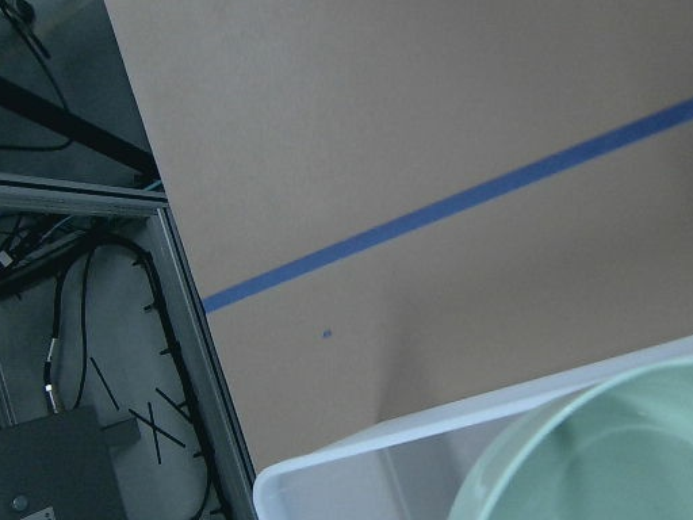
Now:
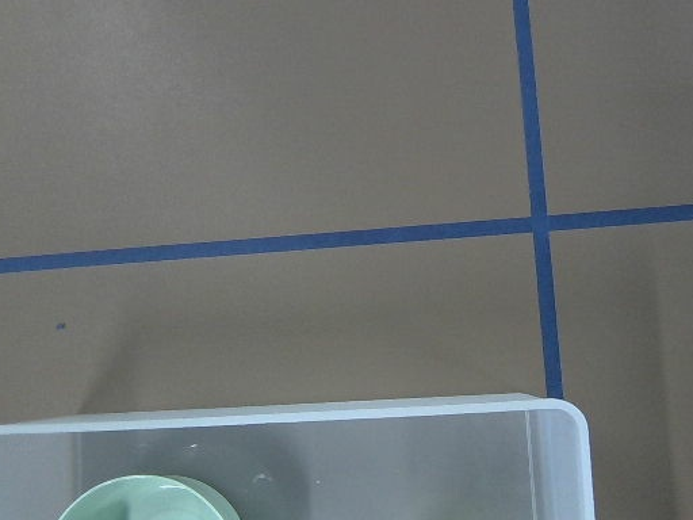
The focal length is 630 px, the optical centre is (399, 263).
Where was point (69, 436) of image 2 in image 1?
[376, 454]
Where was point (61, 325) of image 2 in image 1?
[327, 332]
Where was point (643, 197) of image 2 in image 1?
out of view
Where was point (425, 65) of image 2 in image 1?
out of view
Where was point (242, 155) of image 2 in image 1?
[464, 77]
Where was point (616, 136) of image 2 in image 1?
out of view
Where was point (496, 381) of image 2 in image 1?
out of view
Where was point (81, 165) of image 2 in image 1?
[294, 156]
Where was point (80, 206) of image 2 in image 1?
[307, 200]
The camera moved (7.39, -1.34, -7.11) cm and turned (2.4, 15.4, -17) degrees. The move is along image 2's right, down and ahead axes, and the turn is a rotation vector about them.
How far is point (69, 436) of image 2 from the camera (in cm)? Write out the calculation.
In image 1: (376, 454)
Lens distortion: small
With the camera's turn undone = (376, 454) rotated by (-2.4, -15.4, 17) degrees = (137, 453)
Shift in x = 137 - 69 = 68 px
Pixels from centre = 137 - 399 = -262 px
Depth = (focal length · move right - pixels from centre · move ahead) / shift = (630 · 7.39 - (-262) · (-7.11)) / 68 = (4655.7 - 1862.82) / 68 = 2792.88 / 68 = 41.1 cm
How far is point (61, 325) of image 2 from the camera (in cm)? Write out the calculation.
In image 1: (327, 332)
Lens distortion: small
With the camera's turn undone = (327, 332) rotated by (-2.4, -15.4, 17) degrees = (124, 312)
Shift in x = 124 - 61 = 63 px
Pixels from centre = 124 - 399 = -275 px
Depth = (focal length · move right - pixels from centre · move ahead) / shift = (630 · 7.39 - (-275) · (-7.11)) / 63 = (4655.7 - 1955.25) / 63 = 2700.45 / 63 = 42.9 cm
